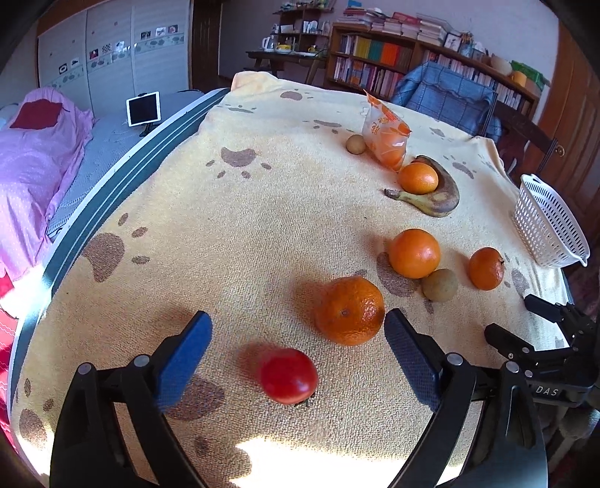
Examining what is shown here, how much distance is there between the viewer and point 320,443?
0.091 metres

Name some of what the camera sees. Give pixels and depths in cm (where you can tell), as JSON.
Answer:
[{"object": "filled bookshelf", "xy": [379, 60], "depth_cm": 123.3}, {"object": "white wardrobe", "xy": [113, 49]}]

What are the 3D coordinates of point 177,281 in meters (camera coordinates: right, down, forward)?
(-0.081, 0.023, 0.140)

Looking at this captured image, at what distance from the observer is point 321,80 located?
1718 millimetres

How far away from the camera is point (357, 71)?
4.661 ft

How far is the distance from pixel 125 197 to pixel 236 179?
128 mm

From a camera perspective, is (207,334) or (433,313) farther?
(433,313)

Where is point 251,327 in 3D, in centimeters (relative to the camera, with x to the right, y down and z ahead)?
(-2.8, 4.7, 13.0)

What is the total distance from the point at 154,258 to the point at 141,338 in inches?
2.44

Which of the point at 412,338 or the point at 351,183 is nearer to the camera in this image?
the point at 412,338

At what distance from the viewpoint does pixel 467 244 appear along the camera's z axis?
20.3 centimetres

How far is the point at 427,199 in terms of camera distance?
0.696 ft

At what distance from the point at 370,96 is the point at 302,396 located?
0.283 meters

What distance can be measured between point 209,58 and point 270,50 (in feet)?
10.814

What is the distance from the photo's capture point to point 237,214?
18.6 cm

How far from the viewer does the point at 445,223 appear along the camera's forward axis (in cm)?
21.8

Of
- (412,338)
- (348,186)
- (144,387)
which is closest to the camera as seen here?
(144,387)

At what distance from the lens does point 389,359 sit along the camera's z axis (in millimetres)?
126
